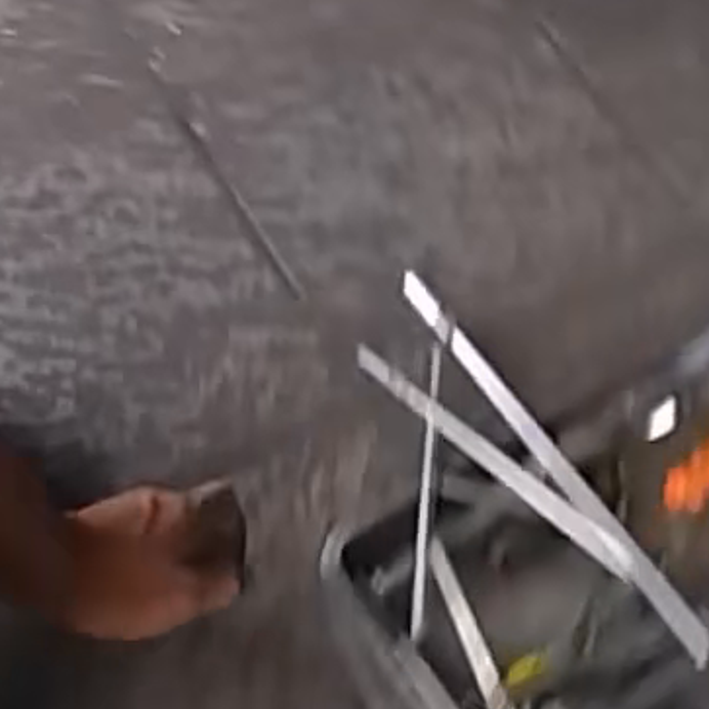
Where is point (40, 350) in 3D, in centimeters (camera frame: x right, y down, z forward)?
(-20.8, -0.2, 76.7)

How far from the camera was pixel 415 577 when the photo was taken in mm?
658

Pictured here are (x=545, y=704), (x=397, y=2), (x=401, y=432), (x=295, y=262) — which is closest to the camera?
(x=545, y=704)

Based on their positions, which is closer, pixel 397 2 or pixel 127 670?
pixel 127 670

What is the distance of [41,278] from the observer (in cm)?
79.5

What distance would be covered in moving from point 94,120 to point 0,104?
7.1 cm

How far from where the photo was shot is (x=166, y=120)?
2.879 feet

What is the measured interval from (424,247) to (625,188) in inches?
6.46

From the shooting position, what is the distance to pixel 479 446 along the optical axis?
2.317ft

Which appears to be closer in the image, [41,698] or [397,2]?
[41,698]

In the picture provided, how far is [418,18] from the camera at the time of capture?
3.110 feet

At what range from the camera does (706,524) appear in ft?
2.347

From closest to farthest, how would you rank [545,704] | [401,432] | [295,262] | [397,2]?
1. [545,704]
2. [401,432]
3. [295,262]
4. [397,2]

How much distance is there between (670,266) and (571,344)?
95 millimetres

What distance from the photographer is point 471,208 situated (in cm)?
87.1

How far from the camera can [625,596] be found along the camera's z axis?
690mm

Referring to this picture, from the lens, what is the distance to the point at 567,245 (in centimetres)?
87.3

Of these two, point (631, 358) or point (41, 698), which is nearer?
point (41, 698)

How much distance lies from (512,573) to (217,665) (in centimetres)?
18.6

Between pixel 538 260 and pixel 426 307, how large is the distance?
0.470ft

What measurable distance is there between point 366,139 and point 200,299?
0.184m

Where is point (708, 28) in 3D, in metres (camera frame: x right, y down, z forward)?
(0.272, -0.250, 0.961)

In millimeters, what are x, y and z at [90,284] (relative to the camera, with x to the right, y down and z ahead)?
(-180, -47, 795)
